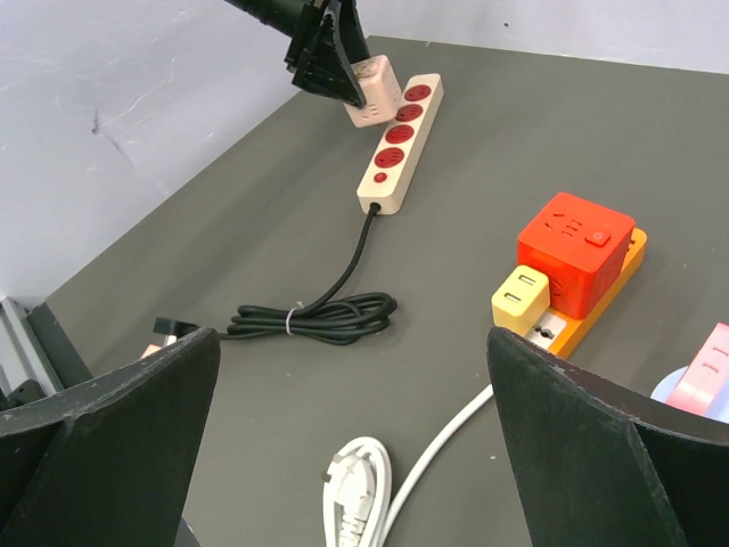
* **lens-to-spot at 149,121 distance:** 68.8 centimetres
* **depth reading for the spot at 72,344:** 54.6 centimetres
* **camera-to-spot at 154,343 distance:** 49.7 centimetres
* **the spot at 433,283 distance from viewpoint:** 43.7 centimetres
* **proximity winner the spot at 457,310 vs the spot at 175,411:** The spot at 175,411
